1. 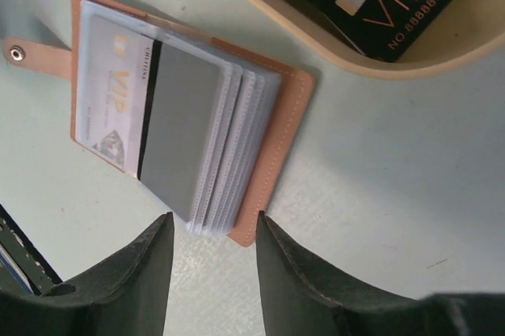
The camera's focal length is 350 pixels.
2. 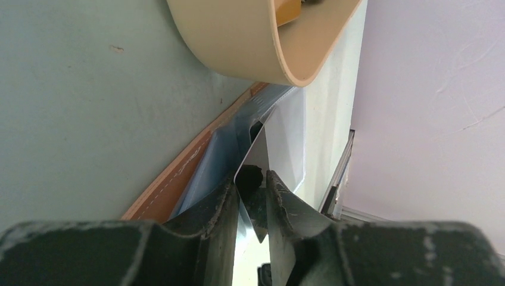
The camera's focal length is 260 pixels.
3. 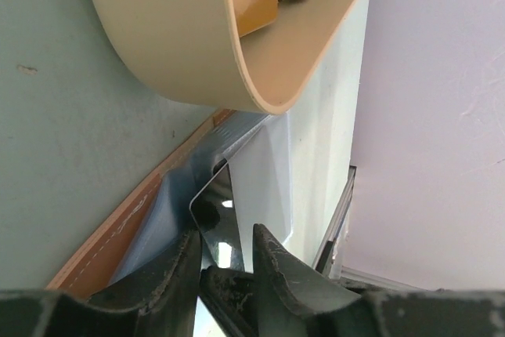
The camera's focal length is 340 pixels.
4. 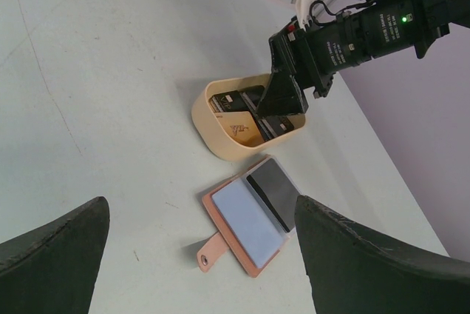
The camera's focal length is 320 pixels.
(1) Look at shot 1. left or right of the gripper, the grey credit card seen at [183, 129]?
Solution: left
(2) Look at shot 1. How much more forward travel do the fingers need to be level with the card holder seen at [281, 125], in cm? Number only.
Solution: 4.6
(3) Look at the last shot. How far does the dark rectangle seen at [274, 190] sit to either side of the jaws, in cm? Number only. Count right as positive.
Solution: 9.0
